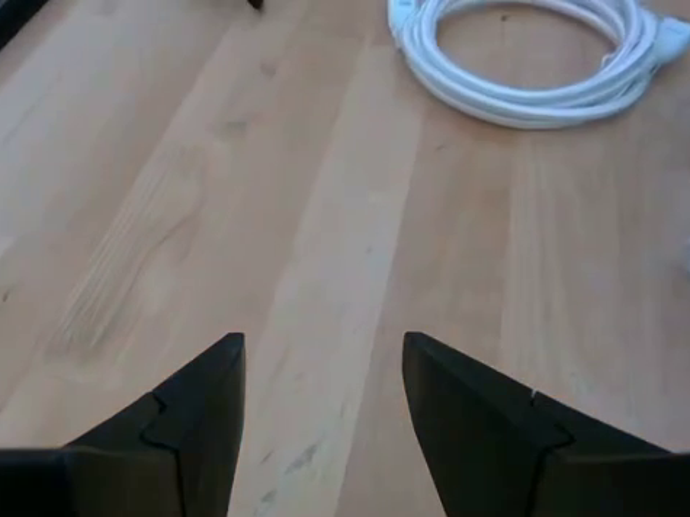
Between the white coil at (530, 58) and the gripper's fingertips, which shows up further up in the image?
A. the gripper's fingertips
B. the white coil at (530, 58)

B

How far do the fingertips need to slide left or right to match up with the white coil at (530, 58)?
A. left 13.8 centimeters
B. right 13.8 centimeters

B

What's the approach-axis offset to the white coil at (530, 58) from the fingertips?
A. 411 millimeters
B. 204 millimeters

B

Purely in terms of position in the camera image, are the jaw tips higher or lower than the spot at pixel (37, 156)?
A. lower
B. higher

A

